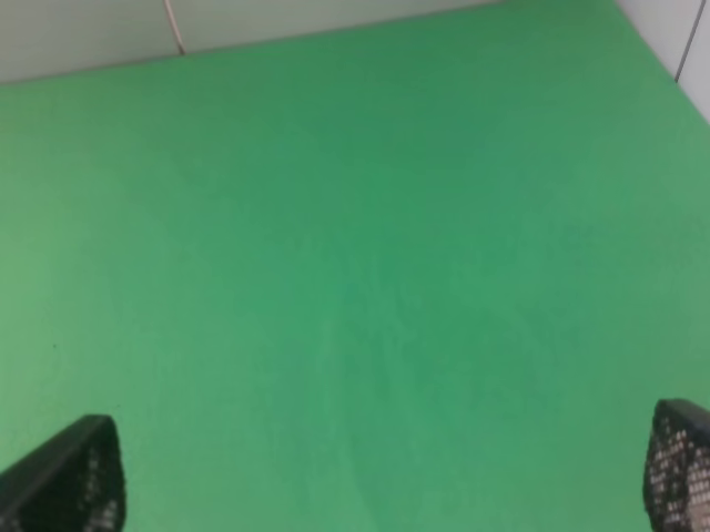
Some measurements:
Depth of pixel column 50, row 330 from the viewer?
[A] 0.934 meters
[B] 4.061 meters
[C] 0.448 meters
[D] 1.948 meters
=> C
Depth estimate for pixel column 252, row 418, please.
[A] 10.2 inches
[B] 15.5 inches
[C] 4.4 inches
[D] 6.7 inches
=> B
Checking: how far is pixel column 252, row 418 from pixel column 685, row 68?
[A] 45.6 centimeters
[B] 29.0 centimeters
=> A
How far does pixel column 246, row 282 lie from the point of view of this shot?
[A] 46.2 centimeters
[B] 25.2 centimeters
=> A
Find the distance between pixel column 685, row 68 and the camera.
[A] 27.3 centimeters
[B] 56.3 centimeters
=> B
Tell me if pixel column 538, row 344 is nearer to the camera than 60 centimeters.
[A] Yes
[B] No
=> A
